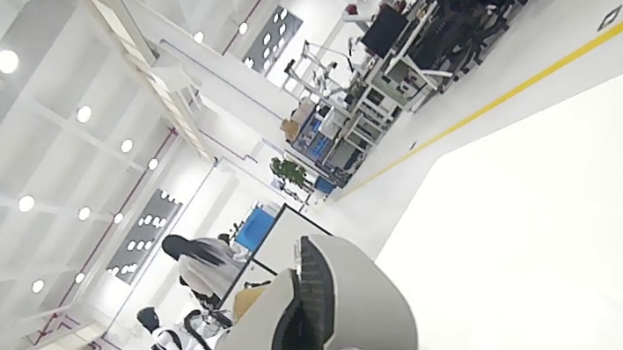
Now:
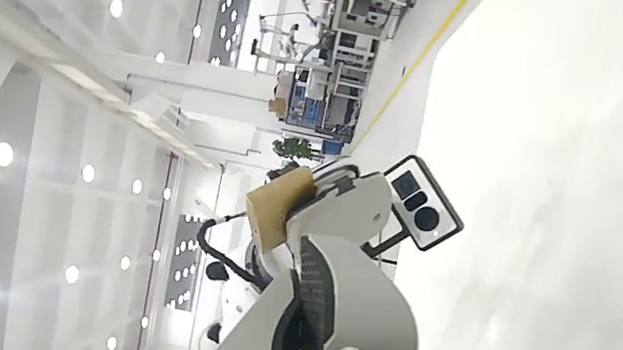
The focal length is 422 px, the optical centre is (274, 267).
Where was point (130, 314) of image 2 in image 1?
[68, 264]
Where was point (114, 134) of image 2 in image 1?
[125, 89]
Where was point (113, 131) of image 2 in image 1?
[125, 85]
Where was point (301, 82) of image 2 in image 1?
[319, 115]
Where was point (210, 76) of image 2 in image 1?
[238, 75]
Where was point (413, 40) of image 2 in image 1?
[431, 121]
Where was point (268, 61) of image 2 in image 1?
[297, 84]
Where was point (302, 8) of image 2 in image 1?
[346, 51]
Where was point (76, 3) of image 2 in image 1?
out of view
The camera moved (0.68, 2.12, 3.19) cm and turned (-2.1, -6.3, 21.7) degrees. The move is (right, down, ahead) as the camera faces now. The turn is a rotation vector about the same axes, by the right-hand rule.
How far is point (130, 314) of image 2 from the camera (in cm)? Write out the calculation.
Match in image 1: (68, 264)
Lens distortion: small
Corrected for the turn = (68, 264) rotated by (2.1, 6.3, -21.7) degrees = (132, 314)
Shift in x = 132 - 130 = 2 px, too small to triangulate
Estimated depth ~ 626.7 cm
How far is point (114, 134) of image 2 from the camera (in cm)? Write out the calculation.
Match in image 1: (125, 89)
Lens distortion: small
Corrected for the turn = (125, 89) rotated by (2.1, 6.3, -21.7) degrees = (117, 136)
Shift in x = 117 - 114 = 3 px, too small to triangulate
Estimated depth ~ 515.3 cm
